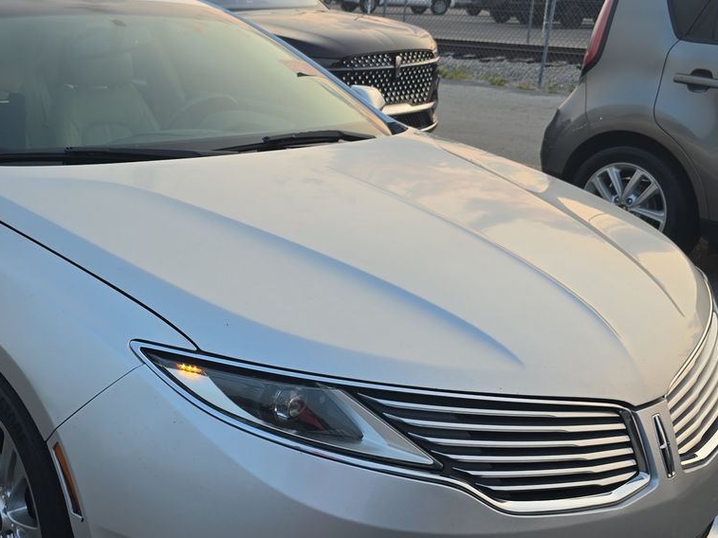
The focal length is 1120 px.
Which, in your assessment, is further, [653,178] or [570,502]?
[653,178]

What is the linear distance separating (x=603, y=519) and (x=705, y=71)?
4.26m

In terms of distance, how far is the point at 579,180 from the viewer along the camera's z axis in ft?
22.0

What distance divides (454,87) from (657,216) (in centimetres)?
961

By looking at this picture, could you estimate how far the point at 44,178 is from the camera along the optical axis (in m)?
2.87

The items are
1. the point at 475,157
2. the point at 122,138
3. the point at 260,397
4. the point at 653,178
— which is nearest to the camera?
the point at 260,397

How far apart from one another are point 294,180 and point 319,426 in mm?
1157

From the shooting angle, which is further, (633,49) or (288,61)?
(633,49)

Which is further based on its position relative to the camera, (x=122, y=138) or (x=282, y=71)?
(x=282, y=71)

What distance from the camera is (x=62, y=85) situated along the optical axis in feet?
11.1

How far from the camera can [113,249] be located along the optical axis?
97.4 inches

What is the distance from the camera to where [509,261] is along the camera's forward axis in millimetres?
2757

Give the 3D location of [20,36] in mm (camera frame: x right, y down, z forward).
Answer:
(-1083, -749, 3473)

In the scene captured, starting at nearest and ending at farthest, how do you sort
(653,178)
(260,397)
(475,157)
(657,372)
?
(260,397)
(657,372)
(475,157)
(653,178)

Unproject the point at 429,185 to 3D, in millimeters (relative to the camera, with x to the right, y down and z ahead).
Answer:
(199, -244, 3305)

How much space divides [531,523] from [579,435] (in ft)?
0.74

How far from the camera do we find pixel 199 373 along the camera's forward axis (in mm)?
2158

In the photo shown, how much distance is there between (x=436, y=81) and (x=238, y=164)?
6.89m

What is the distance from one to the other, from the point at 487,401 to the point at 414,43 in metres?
7.54

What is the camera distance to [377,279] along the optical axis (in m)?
2.51

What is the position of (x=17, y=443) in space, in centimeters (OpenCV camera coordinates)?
(-75, 39, 238)

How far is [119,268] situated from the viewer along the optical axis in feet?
7.86

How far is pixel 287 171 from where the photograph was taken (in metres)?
3.22
